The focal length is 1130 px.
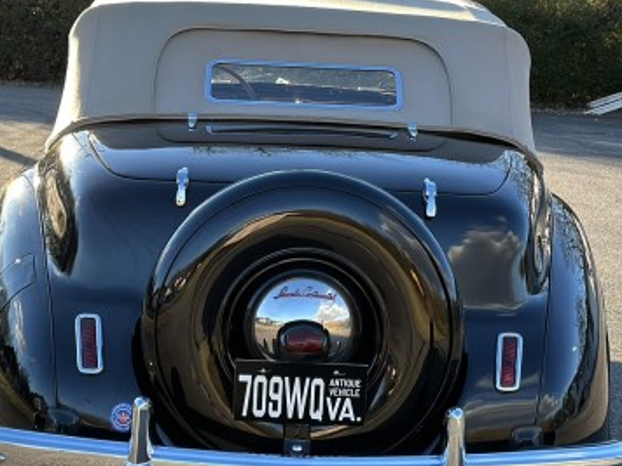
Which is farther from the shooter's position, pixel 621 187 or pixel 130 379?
pixel 621 187

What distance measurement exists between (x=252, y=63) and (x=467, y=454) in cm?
187

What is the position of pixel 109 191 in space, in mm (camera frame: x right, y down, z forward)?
(-579, -120, 3240)

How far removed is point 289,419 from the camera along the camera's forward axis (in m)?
2.95

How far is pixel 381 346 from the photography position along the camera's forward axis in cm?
297

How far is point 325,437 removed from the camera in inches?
117

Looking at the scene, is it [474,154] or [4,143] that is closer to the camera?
[474,154]

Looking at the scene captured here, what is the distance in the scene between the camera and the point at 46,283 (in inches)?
124

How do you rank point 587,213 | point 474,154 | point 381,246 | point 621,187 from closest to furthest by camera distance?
1. point 381,246
2. point 474,154
3. point 587,213
4. point 621,187

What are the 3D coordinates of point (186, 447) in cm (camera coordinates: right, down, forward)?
(-33, 57, 299)

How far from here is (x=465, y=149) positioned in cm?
383

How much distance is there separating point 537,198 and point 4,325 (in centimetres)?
165

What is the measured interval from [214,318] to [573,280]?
44.8 inches

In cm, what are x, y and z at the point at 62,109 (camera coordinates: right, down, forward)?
(-95, -47, 430)

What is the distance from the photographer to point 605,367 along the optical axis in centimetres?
333

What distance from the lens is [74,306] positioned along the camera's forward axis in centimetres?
308

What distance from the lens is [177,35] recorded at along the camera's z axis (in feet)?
13.8

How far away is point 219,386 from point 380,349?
0.43 metres

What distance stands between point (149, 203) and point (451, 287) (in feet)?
2.90

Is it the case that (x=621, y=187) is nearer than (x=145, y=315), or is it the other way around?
(x=145, y=315)

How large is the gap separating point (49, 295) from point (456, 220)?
1164mm

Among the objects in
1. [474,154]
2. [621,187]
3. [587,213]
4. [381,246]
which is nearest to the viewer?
[381,246]

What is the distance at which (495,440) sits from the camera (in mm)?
3042
